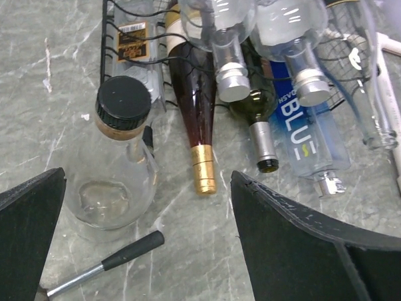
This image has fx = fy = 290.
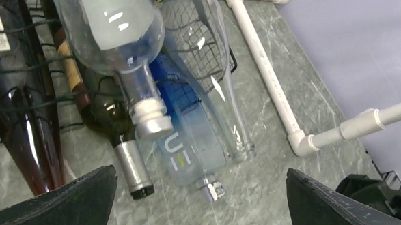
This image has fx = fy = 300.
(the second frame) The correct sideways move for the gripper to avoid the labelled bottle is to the right.
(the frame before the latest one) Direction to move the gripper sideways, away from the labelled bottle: left.
